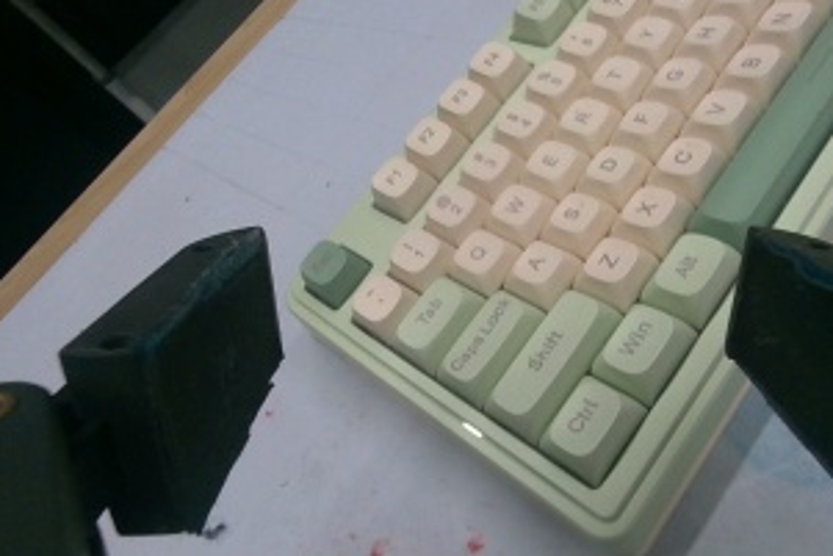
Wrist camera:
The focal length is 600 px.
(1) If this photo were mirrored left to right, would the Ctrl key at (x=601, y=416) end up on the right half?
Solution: No
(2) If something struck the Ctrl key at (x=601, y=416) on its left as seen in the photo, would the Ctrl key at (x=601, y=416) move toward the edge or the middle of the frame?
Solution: The edge
